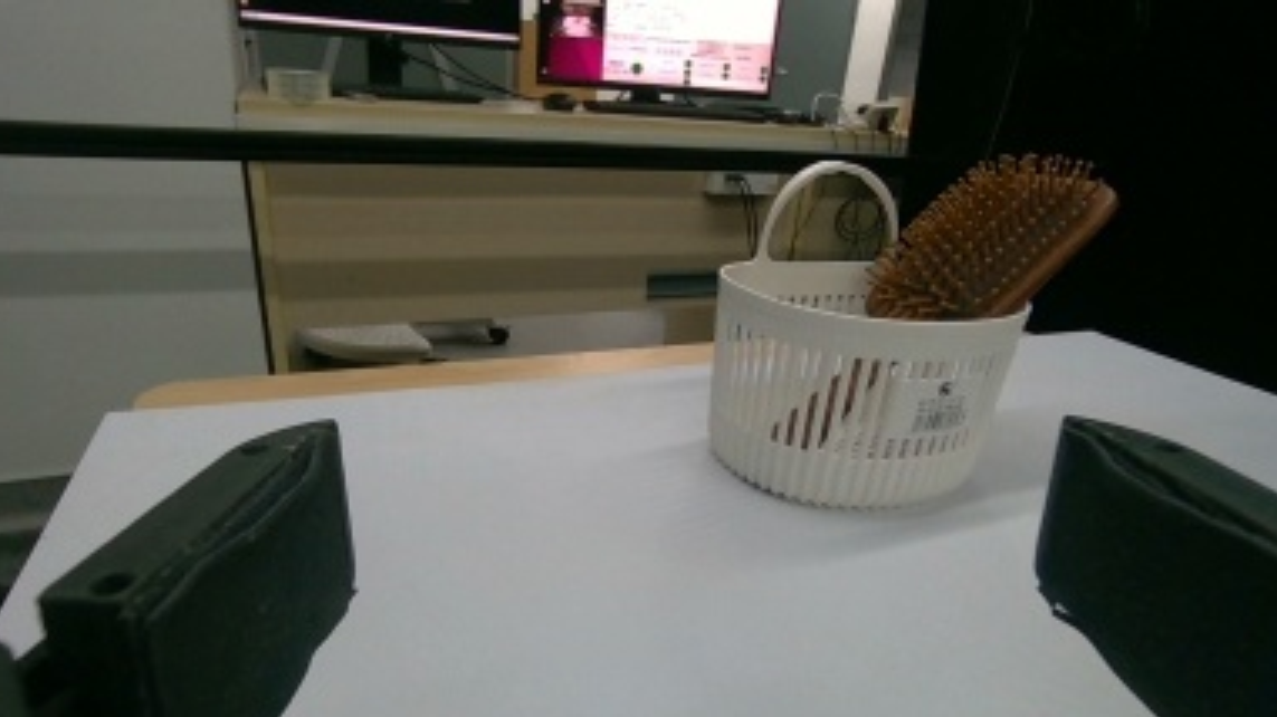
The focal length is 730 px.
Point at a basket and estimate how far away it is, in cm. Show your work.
Pixel: (853, 393)
Endpoints: (720, 296), (995, 391)
Size in the image = sqrt((995 - 720)**2 + (391 - 296)**2) = 291 px
True size ~ 14.1 cm
Distance = focal length * true size / size in the image = 730 * 14.1 / 291 = 35.4 cm
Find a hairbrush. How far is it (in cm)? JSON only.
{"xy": [997, 236], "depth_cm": 37.6}
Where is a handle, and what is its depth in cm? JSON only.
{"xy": [822, 169], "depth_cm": 39.3}
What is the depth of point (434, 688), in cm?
24.1
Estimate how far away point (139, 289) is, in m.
1.249
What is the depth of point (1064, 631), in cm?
28.8
